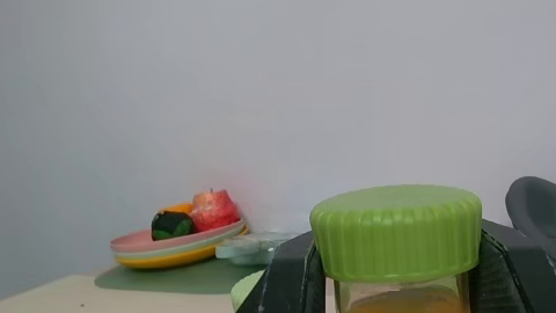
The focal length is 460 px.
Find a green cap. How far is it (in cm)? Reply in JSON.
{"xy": [388, 233], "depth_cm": 7.5}
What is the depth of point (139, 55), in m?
0.787
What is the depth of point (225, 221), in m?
0.734
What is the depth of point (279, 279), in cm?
7.5
